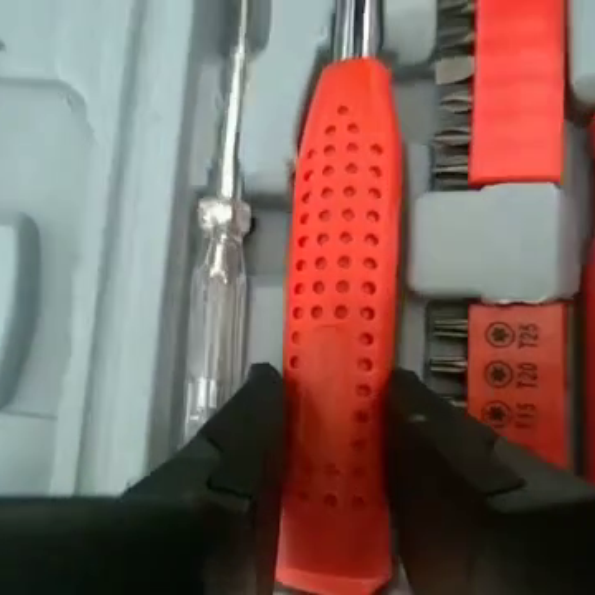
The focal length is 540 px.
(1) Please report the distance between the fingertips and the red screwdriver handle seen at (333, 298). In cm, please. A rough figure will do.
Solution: 2 centimetres, roughly.
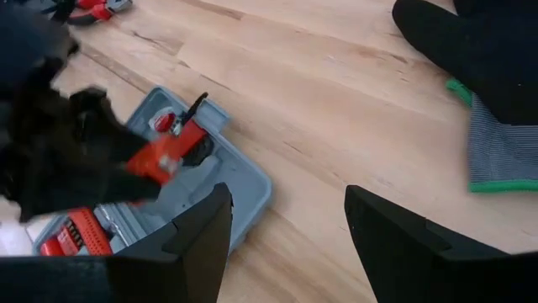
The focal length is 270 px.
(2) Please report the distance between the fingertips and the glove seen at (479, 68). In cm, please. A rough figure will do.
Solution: 17 centimetres, roughly.
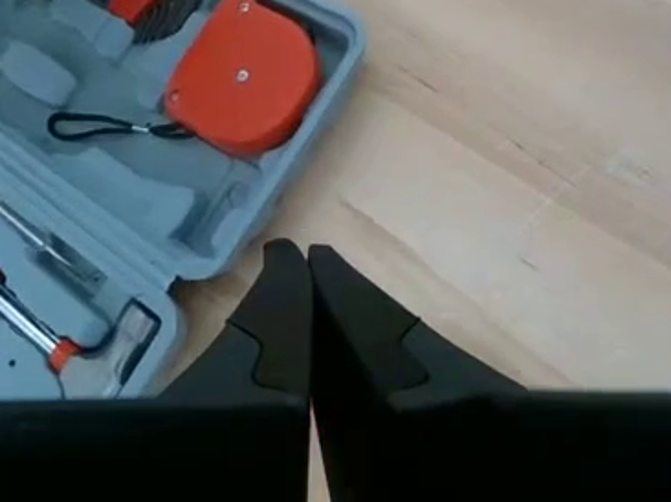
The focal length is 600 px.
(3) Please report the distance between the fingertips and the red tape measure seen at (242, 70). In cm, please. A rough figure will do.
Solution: 15 centimetres, roughly.
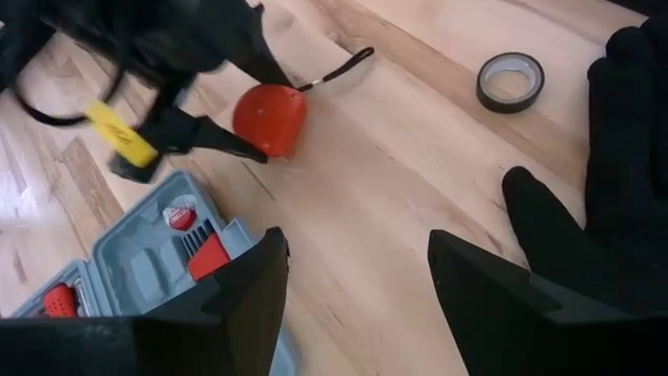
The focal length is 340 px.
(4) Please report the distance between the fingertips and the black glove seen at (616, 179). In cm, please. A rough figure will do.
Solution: 17 centimetres, roughly.
